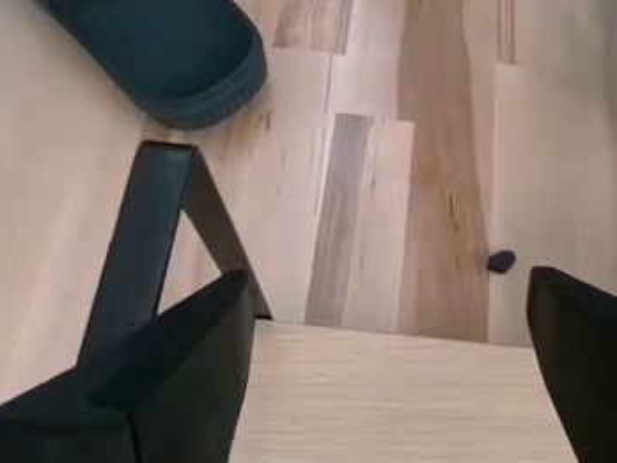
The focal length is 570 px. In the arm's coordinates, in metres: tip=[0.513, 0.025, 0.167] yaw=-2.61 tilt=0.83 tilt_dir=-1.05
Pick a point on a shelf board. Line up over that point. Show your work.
Shelf board: pixel (385, 403)
Spot straight below the gripper: (367, 388)
Gap right in the picture ≈ 0.007 m
Gap up in the picture ≈ -0.006 m
Picture right, in the arm's axes = (cos(yaw), sin(yaw)) = (cos(-2.61), sin(-2.61)) = (-0.862, -0.507)
Picture up, in the arm's axes = (-sin(yaw), cos(yaw)) = (0.507, -0.862)
Move = gap right × picture right + gap up × picture up = 0.007 × (-0.862, -0.507) + (-0.006) × (0.507, -0.862) = (-0.009, 0.002) m
Goal = tip + move = (0.513, 0.025) + (-0.009, 0.002) = (0.504, 0.027) m
Distance to move = √((-0.009)² + 0.002²) = 0.009 m
Lined up before the move (within 0.02 m)? 0.009 < 0.02, so yes
